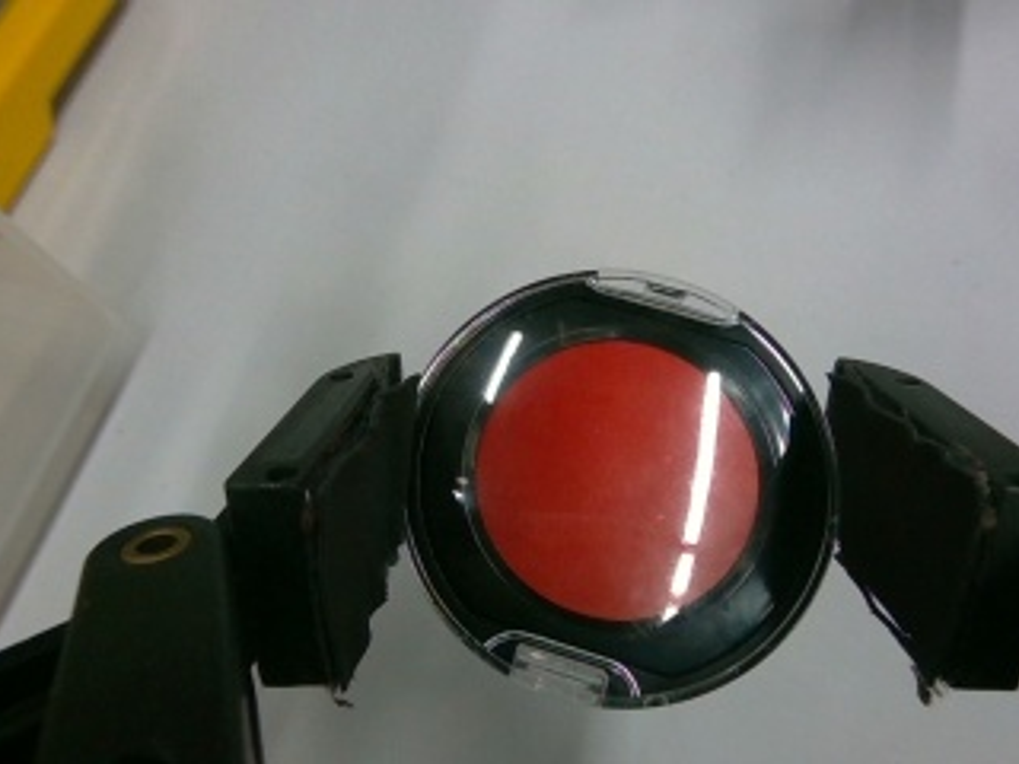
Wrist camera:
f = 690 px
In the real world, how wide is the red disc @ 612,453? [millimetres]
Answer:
I'd say 35 mm.
